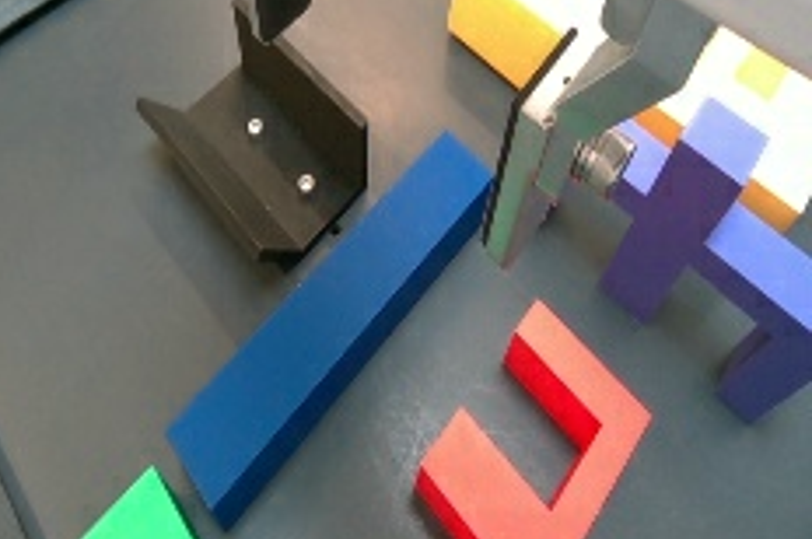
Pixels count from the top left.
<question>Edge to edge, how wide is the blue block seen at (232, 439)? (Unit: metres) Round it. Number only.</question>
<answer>0.05</answer>
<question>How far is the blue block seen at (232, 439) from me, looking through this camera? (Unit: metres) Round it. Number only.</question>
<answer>0.25</answer>
